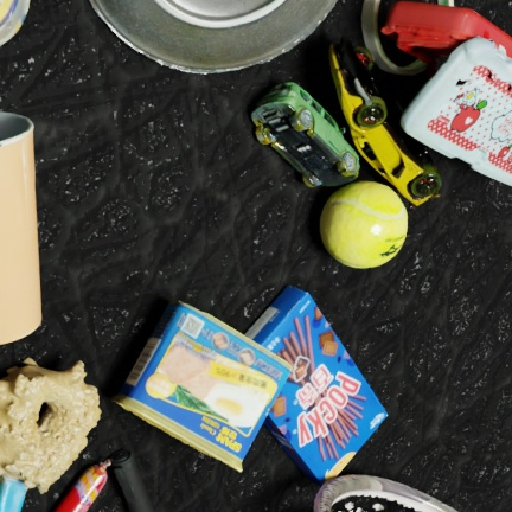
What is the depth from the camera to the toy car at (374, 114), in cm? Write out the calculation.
Edge pixels: (329, 47), (423, 204)
Actual size across the line of sight ≈ 13.4 cm
Apparent size = √((423 - 329)² + (204 - 47)²) = 183 px
Focal length ≈ 1090 px
Depth = focal length × actual size / apparent size = 1090 × 13.4 / 183 = 79.8 cm
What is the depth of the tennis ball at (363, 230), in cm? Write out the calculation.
Edge pixels: (318, 225), (408, 225)
Actual size across the line of sight ≈ 6.7 cm
Apparent size = 408 - 318 = 90 px
Depth = focal length × actual size / apparent size = 1090 × 6.7 / 90 = 81.1 cm
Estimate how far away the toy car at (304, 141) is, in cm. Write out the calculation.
Edge pixels: (263, 96), (351, 182)
Actual size across the line of sight ≈ 8.7 cm
Apparent size = √((351 - 263)² + (182 - 96)²) = 123 px
Depth = focal length × actual size / apparent size = 1090 × 8.7 / 123 = 77.1 cm
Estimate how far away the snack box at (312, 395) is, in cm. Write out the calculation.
Edge pixels: (261, 313), (354, 456)
Actual size across the line of sight ≈ 13.5 cm
Apparent size = √((354 - 261)² + (456 - 313)²) = 171 px
Depth = focal length × actual size / apparent size = 1090 × 13.5 / 171 = 86.1 cm
